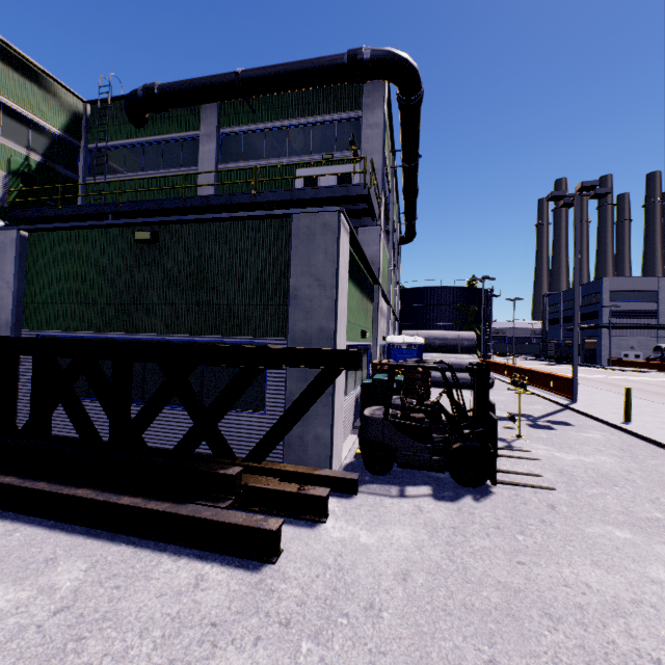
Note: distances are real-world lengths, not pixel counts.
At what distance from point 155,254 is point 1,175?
13.7m

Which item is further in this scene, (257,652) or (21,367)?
(21,367)

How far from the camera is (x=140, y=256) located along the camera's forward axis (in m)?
7.50

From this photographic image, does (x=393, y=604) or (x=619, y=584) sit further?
(x=619, y=584)

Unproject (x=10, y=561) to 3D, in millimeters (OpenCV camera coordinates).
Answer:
(-3644, 2596, 3768)

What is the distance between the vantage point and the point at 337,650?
9.23 ft

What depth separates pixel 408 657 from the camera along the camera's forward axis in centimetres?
278

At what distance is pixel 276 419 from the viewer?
6.63m

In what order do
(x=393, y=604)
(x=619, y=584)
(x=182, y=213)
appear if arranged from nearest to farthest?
(x=393, y=604) → (x=619, y=584) → (x=182, y=213)

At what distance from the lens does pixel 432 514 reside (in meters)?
5.11

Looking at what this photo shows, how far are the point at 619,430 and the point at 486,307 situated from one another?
4890cm

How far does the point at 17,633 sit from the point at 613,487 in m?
8.81

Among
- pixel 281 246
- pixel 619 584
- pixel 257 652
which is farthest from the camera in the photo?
pixel 281 246

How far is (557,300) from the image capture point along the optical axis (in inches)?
2945

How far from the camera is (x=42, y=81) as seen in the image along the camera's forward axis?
1599cm

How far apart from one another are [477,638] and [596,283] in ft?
240

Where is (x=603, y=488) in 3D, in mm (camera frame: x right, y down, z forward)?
(5117, 2956, 6285)

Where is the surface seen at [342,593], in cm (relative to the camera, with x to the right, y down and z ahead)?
(10, 271, 345)

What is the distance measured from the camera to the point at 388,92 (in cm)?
1655

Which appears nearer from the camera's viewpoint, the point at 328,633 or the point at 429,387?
the point at 328,633

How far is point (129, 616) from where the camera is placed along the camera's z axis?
3.09 m

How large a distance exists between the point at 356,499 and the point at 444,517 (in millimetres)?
1380

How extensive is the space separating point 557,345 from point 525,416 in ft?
173
